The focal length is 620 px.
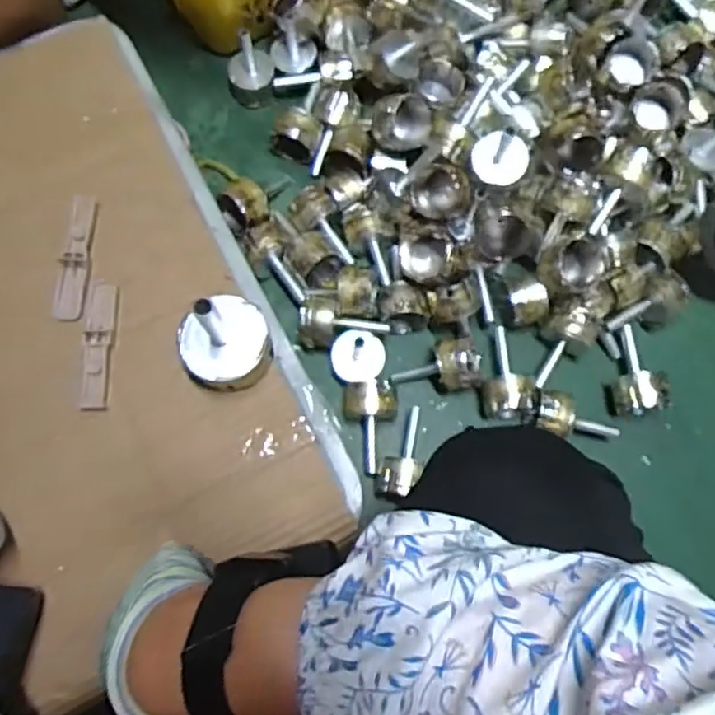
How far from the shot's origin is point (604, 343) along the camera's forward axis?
0.771 m

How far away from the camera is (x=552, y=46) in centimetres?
78.2

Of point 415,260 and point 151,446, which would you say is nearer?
point 151,446

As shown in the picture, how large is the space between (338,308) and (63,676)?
46.0 cm

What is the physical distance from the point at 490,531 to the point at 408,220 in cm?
55.7

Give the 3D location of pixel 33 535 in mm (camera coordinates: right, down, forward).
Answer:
(-231, 126, 443)

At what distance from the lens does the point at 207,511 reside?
454mm

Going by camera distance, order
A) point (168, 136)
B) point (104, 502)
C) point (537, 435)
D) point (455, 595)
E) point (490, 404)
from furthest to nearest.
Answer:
point (490, 404) > point (168, 136) > point (104, 502) > point (537, 435) > point (455, 595)

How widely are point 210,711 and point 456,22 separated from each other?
0.797m

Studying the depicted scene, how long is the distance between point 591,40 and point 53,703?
0.891 meters

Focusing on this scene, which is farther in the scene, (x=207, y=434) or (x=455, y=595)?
(x=207, y=434)

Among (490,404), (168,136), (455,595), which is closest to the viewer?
(455,595)

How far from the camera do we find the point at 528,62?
759 millimetres

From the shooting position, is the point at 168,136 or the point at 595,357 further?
the point at 595,357

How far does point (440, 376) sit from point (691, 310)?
1.148ft

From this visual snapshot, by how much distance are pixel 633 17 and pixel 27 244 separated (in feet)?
2.685

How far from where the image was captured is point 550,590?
25.4 centimetres

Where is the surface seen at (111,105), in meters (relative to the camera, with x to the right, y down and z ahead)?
(-0.208, -0.214, 0.527)

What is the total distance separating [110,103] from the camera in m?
0.528

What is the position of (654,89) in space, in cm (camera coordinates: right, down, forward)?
(36.7, -33.2, 76.8)

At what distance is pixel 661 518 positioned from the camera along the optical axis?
76.0 cm

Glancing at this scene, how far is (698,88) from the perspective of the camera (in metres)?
0.826

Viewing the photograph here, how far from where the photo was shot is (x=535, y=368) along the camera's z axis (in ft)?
2.552
